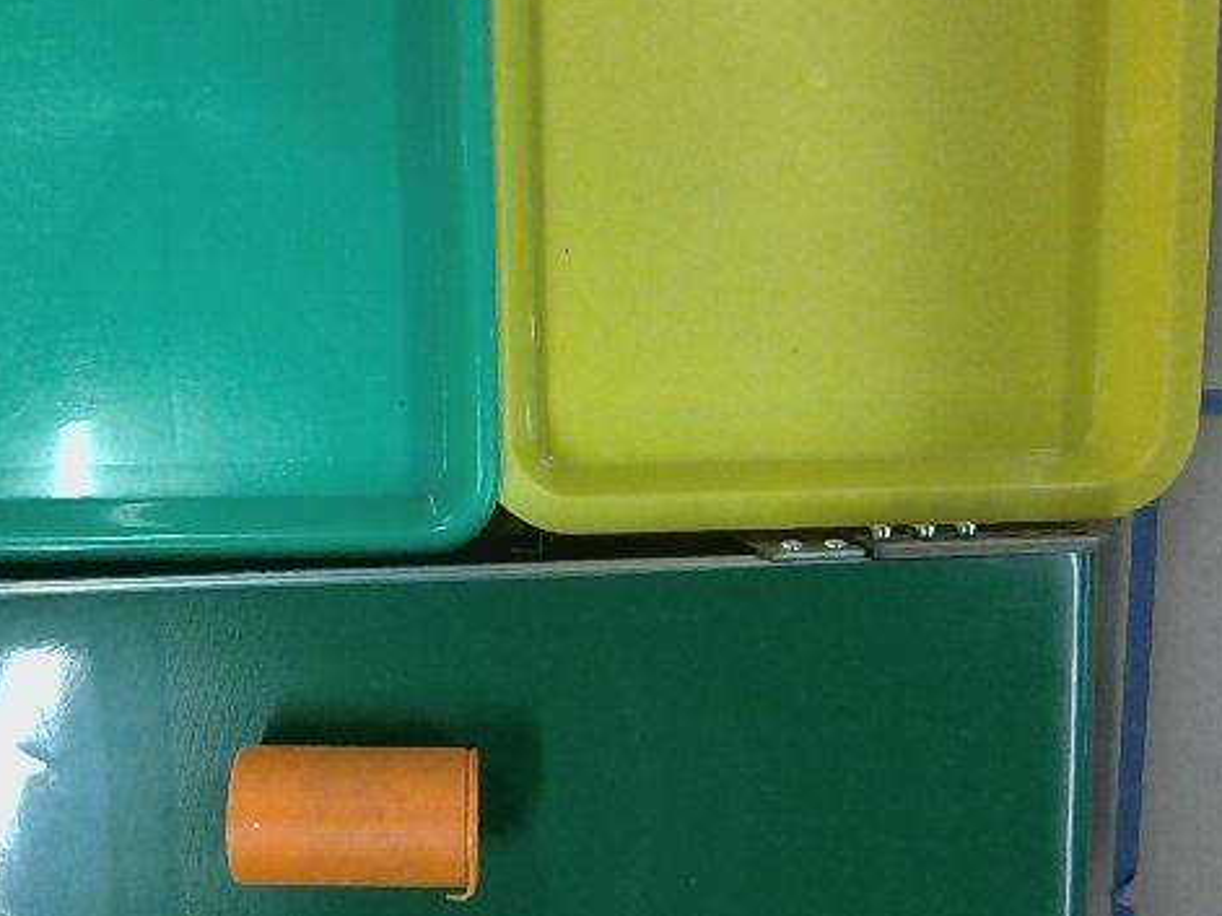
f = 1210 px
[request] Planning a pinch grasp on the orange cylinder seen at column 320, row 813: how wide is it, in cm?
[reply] 4.5 cm
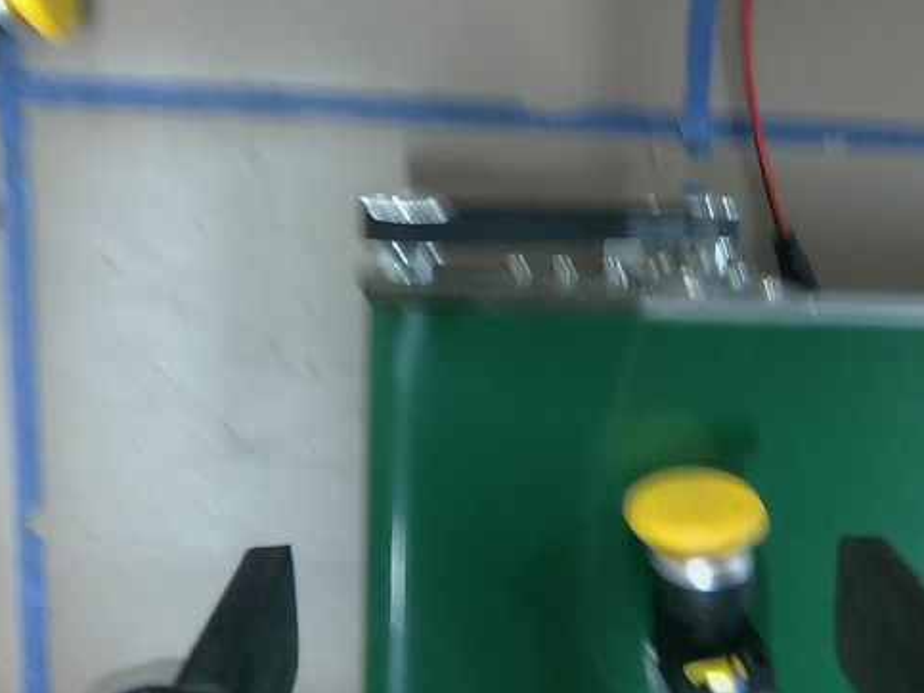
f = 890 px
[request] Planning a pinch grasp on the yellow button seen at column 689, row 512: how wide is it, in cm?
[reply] 2.6 cm
